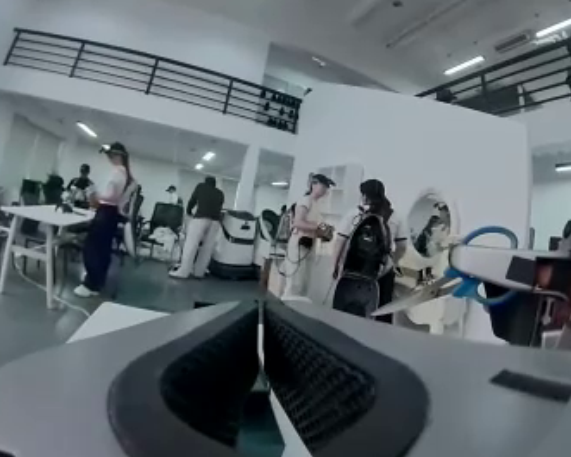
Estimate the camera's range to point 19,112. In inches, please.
Its depth is about 154.2 in.

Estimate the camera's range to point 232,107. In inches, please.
Its depth is about 185.7 in.

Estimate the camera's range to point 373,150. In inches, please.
Its depth is about 121.7 in.

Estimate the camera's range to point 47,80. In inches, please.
Its depth is about 119.4 in.

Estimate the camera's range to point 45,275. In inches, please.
Its depth is about 87.8 in.

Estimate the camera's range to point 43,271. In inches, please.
Its depth is about 89.9 in.

